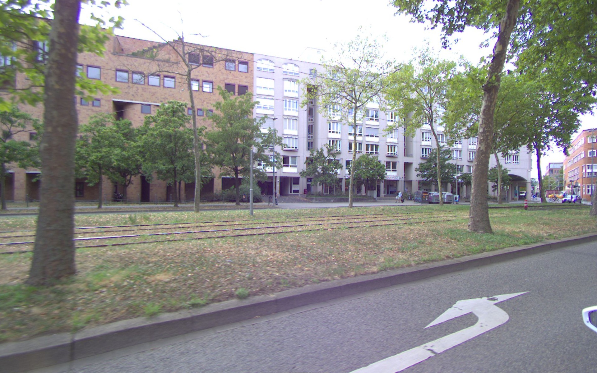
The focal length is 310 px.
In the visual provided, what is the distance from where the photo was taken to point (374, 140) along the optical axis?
167 ft

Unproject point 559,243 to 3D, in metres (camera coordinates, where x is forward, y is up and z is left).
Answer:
(8.19, -1.42, -6.92)

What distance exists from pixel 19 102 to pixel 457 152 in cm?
6349

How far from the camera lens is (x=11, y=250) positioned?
6.72 m

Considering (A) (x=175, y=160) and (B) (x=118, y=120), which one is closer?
(A) (x=175, y=160)

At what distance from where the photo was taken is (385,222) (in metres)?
12.3

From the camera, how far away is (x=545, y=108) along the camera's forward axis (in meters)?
36.4

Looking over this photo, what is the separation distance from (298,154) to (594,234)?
3818 centimetres

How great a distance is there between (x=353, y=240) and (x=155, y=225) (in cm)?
793

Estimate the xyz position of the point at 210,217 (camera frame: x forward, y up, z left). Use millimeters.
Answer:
(14051, -1245, 4143)

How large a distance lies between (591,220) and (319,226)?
10816 mm

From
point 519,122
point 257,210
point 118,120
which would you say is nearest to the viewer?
point 257,210

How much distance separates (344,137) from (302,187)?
10.6 metres

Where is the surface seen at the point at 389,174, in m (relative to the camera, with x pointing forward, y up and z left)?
(52.09, 2.29, -15.04)

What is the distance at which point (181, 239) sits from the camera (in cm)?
798

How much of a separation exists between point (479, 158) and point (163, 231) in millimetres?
9860

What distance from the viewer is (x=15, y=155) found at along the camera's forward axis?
814 inches

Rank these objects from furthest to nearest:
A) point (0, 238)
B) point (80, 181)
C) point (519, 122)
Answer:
point (80, 181) → point (519, 122) → point (0, 238)

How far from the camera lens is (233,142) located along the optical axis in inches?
1087

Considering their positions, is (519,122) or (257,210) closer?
(257,210)

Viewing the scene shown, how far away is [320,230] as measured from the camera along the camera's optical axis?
30.7ft

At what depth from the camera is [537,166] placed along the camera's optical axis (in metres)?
40.9

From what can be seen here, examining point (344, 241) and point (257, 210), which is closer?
point (344, 241)
